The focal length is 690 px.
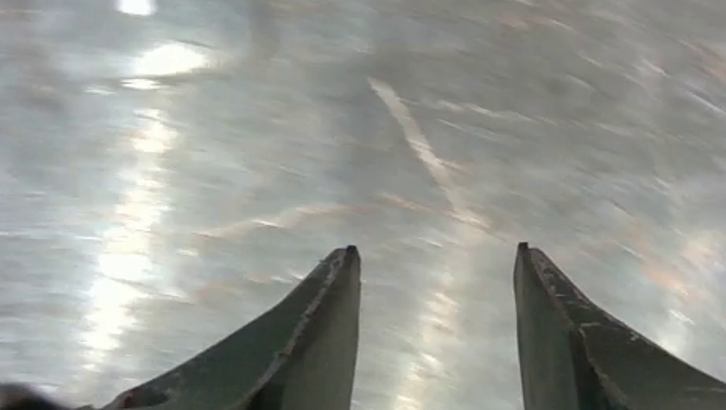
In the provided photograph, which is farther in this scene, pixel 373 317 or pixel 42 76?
pixel 373 317

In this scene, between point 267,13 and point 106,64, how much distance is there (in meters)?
0.054

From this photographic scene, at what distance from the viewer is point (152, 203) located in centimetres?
24.1

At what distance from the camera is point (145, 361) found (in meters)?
0.251

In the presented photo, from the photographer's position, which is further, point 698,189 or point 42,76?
point 698,189

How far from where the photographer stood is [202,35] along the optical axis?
9.10 inches

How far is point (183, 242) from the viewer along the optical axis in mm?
244

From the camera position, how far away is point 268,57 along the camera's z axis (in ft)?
0.767

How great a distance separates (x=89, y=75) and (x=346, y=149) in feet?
0.282

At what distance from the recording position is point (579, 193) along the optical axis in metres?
0.251

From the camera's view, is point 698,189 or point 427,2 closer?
point 427,2

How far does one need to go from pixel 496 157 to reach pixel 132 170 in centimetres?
12.5

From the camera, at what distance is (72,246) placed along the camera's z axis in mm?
241

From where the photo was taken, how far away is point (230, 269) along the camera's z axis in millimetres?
247

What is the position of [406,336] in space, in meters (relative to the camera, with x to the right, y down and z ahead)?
(0.017, 0.049, 0.257)

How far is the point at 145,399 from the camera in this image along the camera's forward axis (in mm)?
78

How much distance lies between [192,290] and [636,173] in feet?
0.551

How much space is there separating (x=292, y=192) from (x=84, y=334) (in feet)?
0.280

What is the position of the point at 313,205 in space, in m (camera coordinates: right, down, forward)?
(-0.017, 0.000, 0.245)

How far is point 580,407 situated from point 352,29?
18.1 centimetres

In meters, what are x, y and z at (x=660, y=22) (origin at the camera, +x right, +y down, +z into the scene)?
(0.110, -0.068, 0.241)
